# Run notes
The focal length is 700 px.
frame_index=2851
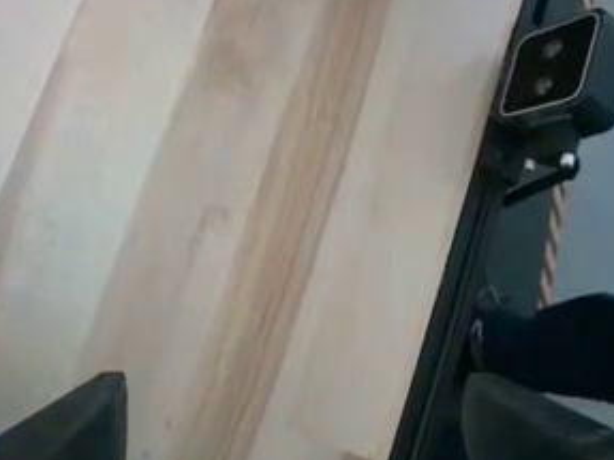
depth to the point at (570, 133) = 30.7 cm.
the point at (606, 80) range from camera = 29.8 cm.
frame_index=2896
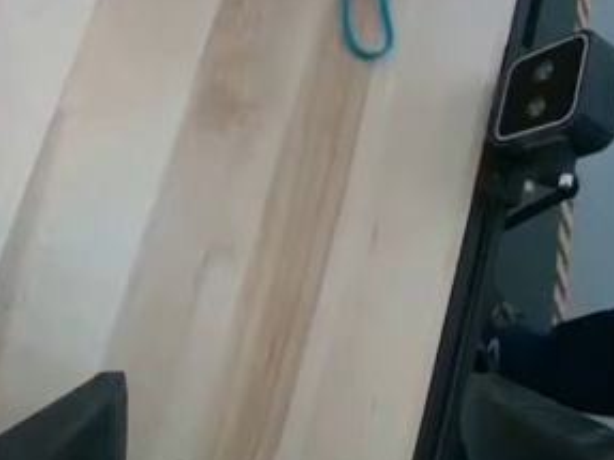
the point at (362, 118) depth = 31.4 cm.
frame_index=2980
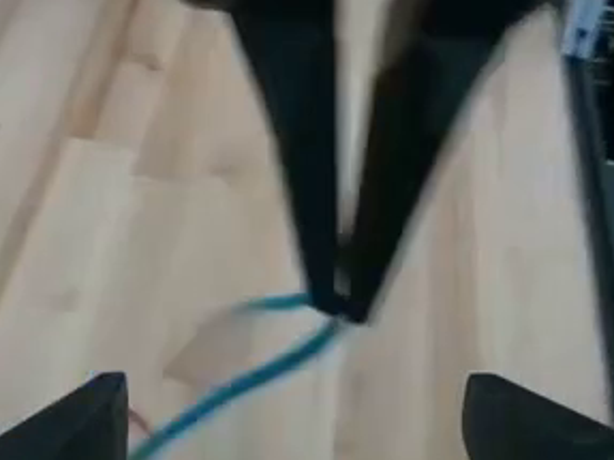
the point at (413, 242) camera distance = 40.8 cm.
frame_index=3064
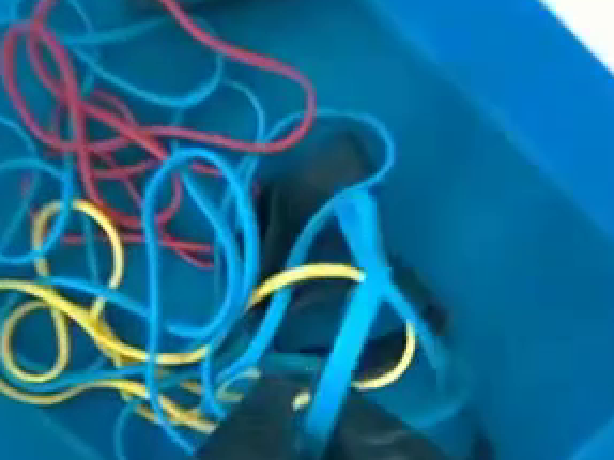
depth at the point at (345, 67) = 20.6 cm.
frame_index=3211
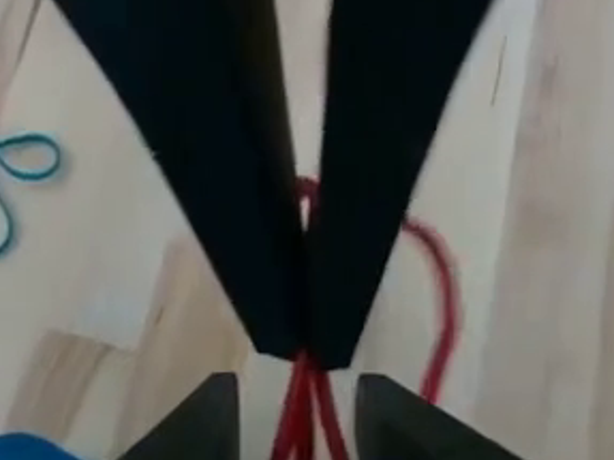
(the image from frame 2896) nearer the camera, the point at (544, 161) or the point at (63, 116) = The point at (63, 116).
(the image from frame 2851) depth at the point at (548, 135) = 31.6 cm.
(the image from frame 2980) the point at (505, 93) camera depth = 50.3 cm.
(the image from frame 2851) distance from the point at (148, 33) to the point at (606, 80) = 18.5 cm.
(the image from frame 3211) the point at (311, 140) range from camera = 30.3 cm.
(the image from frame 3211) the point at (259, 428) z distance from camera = 26.4 cm.
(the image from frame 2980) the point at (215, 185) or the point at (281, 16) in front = The point at (281, 16).
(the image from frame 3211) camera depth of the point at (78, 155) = 29.5 cm.
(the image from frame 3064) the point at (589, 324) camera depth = 23.0 cm.
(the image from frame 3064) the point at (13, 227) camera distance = 20.1 cm.
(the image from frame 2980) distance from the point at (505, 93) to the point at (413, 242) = 15.8 cm.
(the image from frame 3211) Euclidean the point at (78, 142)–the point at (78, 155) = 0.6 cm.
